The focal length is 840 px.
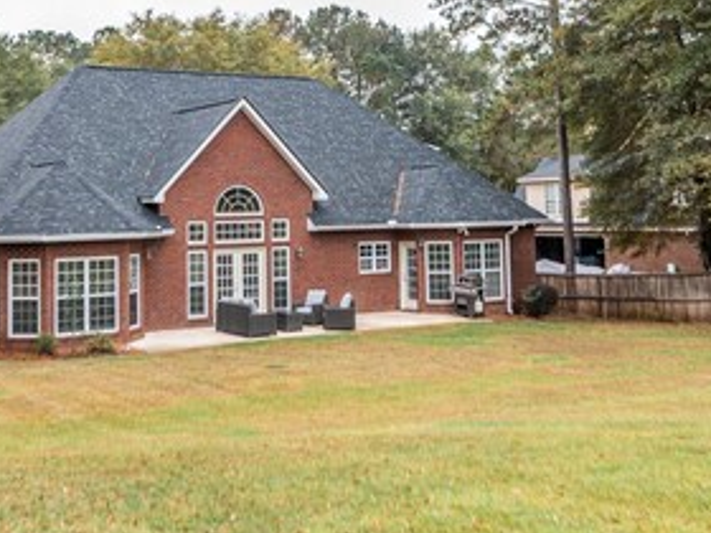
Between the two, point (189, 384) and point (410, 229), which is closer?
point (189, 384)

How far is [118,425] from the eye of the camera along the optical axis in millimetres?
11386

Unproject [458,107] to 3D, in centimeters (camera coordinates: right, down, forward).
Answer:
(588, -922, 4826)

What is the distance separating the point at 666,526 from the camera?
19.4 feet

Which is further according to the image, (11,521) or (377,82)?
(377,82)

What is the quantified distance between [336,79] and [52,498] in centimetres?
5616

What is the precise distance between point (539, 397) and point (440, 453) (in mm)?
5184

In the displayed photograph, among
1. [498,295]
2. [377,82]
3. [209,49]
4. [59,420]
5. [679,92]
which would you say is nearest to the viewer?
[59,420]

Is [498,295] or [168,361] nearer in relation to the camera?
[168,361]

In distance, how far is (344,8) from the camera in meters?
68.2

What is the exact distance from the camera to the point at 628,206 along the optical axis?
2583 centimetres

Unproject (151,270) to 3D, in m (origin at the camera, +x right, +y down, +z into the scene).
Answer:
(-5.17, 0.06, 21.16)

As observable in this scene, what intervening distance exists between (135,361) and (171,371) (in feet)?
5.53

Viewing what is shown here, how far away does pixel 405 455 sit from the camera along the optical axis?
26.9ft

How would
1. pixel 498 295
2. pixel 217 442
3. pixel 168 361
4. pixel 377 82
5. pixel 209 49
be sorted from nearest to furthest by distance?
pixel 217 442, pixel 168 361, pixel 498 295, pixel 209 49, pixel 377 82

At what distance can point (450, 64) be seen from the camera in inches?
2368

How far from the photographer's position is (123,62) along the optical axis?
138 ft

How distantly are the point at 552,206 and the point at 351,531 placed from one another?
43.4 m

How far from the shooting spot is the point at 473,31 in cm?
2702

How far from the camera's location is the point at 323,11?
67962 mm

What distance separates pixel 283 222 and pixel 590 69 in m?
9.52

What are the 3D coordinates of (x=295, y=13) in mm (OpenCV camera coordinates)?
(-4898, -20664, 66831)

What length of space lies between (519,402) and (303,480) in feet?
19.8
